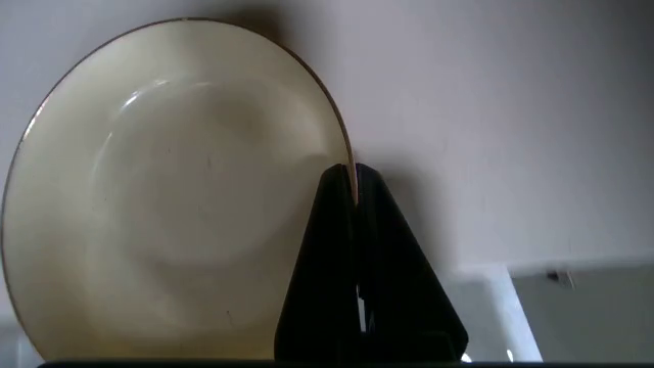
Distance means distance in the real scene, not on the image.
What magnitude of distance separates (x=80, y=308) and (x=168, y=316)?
0.039 m

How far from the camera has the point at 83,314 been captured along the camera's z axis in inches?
5.95

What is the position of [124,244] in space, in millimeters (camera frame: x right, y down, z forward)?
(-102, 32, 168)

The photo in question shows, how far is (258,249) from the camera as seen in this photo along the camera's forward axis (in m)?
0.162

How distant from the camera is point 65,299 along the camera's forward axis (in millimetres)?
150

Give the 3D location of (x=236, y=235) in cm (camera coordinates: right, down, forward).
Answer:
(-4.4, 2.6, 16.5)

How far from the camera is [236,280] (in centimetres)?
15.9

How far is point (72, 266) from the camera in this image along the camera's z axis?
158mm

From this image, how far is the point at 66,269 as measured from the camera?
15.6 centimetres

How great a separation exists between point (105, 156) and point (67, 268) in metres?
0.057

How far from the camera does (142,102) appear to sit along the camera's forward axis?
17.2 cm

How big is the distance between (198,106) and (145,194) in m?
0.053

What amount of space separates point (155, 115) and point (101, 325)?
0.341 feet

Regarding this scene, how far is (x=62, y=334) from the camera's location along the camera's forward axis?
0.461 ft

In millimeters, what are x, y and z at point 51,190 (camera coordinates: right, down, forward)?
(-133, 4, 160)

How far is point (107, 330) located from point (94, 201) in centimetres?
6.3

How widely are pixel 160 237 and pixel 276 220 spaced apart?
0.061 metres

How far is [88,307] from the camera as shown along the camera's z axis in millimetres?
154
